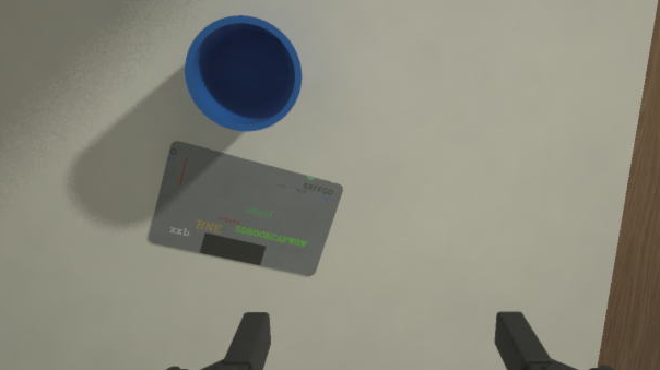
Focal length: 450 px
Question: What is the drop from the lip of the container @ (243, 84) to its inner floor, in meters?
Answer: 0.040

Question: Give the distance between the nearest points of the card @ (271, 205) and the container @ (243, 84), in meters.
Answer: 0.025

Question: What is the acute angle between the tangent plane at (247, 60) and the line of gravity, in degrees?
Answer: 90

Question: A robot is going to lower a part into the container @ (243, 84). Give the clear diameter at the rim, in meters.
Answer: 0.036

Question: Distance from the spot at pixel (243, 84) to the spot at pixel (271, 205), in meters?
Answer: 0.062

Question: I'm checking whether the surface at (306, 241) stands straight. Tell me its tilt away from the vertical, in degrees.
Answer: 90

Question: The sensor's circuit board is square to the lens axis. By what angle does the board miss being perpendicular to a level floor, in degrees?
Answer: 70

